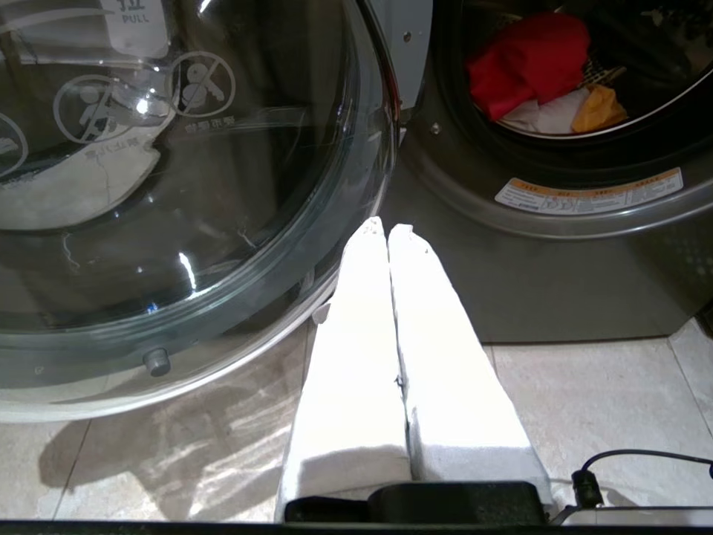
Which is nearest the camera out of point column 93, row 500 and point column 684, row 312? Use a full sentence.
The nearer to the camera, of point column 93, row 500 and point column 684, row 312, is point column 93, row 500.
